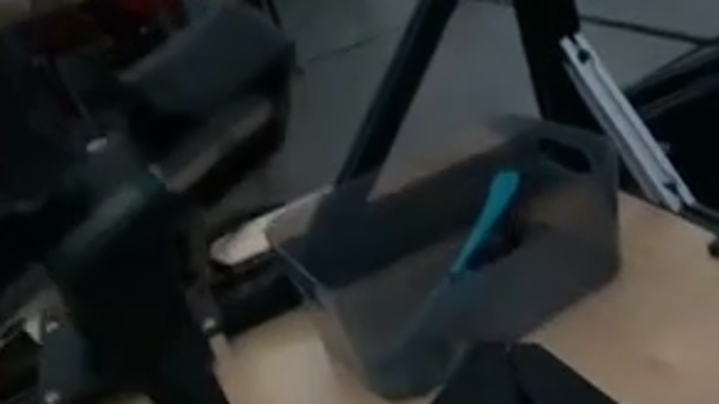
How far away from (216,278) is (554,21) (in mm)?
317

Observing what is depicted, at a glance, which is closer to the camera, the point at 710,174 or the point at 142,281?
the point at 142,281

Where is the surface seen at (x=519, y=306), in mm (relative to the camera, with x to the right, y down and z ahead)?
(93, 61, 459)

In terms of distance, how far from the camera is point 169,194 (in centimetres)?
16.2

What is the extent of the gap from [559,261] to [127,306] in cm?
34.6

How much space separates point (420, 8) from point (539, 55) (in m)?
0.096

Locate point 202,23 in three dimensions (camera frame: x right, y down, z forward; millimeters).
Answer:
(-32, -36, 171)

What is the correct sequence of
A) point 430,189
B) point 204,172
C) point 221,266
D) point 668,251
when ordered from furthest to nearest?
point 221,266, point 430,189, point 668,251, point 204,172

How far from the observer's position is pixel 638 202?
0.562 metres

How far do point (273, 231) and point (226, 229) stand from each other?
0.185 m

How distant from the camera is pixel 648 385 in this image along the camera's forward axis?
1.289 ft

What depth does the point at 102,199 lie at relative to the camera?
0.163 metres

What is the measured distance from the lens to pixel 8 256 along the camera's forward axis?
0.159m

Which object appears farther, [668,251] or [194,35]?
[668,251]

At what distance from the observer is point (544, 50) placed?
1.950 ft

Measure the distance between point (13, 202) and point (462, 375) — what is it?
0.101 meters

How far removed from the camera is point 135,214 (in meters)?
0.157

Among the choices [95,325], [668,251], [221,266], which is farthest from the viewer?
[221,266]

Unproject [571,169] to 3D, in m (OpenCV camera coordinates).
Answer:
(0.141, -0.021, 0.524)

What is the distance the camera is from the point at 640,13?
351.3cm

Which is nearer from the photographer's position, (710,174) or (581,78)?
(581,78)

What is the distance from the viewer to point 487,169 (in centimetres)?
57.7

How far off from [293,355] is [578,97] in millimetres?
281
